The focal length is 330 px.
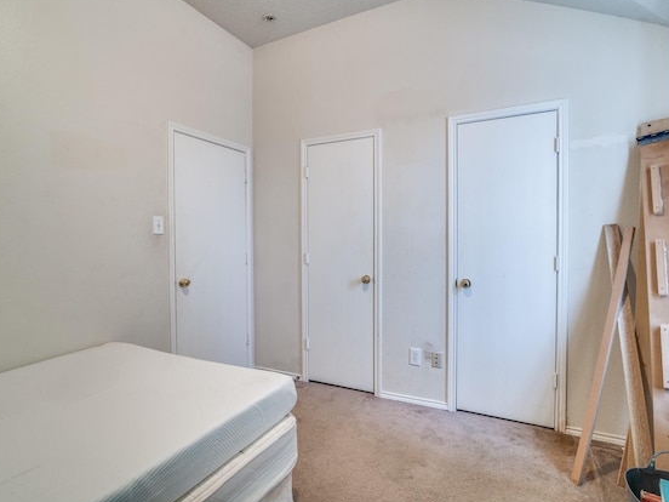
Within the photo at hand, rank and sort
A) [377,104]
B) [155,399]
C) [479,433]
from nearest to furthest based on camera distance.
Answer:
[155,399], [479,433], [377,104]

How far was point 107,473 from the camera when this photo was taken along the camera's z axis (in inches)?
35.4

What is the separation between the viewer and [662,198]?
1.73 m

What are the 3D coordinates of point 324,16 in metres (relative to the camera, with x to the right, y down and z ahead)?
(-0.08, -1.90, 2.71)

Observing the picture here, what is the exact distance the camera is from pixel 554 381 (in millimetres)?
2149

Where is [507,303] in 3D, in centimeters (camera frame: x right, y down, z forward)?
(116, 35, 225)

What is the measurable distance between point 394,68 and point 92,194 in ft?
7.35

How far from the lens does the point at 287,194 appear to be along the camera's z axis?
3.02 meters

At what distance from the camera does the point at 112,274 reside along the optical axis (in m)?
2.03

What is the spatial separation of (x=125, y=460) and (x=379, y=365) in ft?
6.47

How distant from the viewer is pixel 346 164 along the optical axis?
108 inches

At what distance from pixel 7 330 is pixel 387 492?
6.59 ft

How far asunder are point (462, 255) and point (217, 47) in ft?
8.45

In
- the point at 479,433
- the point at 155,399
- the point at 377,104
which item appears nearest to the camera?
the point at 155,399

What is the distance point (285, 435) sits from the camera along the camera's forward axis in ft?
4.55

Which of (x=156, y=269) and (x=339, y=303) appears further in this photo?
(x=339, y=303)

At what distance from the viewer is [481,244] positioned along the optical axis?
2.32m

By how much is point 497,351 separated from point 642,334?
76 centimetres

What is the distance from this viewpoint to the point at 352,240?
2750 millimetres

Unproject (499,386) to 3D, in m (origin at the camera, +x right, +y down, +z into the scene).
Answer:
(1.13, 0.92, 2.29)

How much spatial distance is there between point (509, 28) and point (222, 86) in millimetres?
2189

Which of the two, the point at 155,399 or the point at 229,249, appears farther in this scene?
the point at 229,249

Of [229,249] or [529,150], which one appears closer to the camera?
[529,150]
